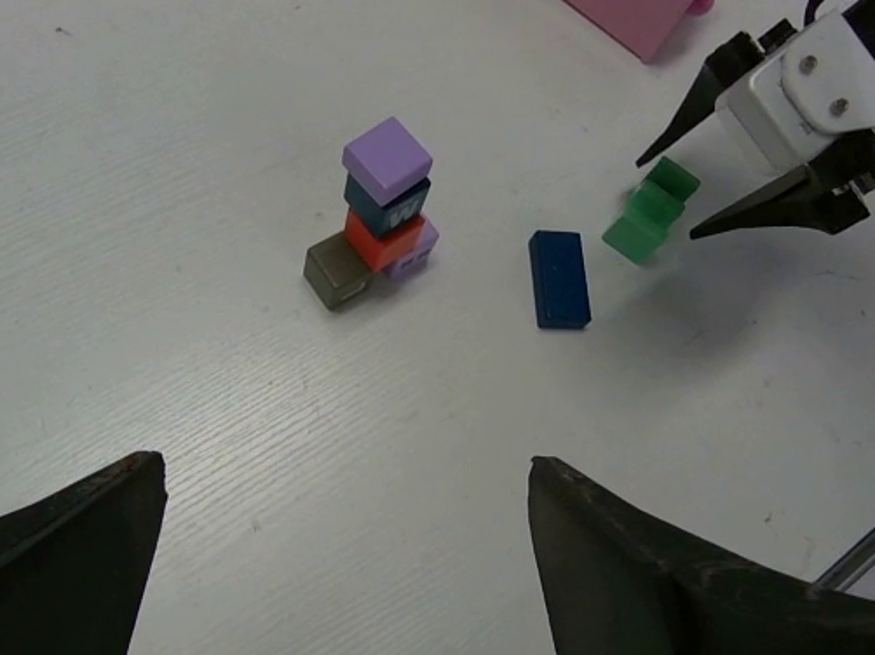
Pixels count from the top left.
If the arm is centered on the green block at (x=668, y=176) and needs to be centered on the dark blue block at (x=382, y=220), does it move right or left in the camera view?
left

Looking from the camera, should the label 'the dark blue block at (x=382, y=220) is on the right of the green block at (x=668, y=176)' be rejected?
yes

